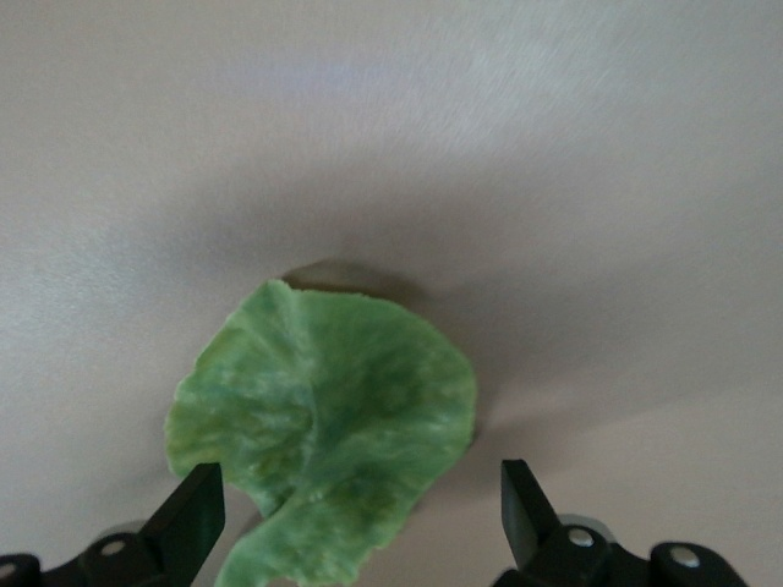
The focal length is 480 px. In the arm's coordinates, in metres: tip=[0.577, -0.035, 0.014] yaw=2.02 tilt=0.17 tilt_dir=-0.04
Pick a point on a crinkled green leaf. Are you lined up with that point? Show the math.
Crinkled green leaf: at (330, 400)
Spot straight below the gripper: (368, 443)
Error right in the image ≈ -0.013 m
Error up in the image ≈ 0.016 m
Image right, in the arm's axes = (cos(yaw), sin(yaw)) = (cos(2.02), sin(2.02)) = (-0.434, 0.901)
Image up, in the arm's axes = (-sin(yaw), cos(yaw)) = (-0.901, -0.434)
Move = error right · image right + error up · image up = -0.013 · (-0.434, 0.901) + 0.016 · (-0.901, -0.434) = (-0.009, -0.019) m
New position = tip + move = (0.577, -0.035) + (-0.009, -0.019) = (0.568, -0.054) m
Distance to move = √((-0.009)² + (-0.019)²) = 0.021 m
Lined up (within 0.02 m)? 0.021 ≥ 0.02, so no
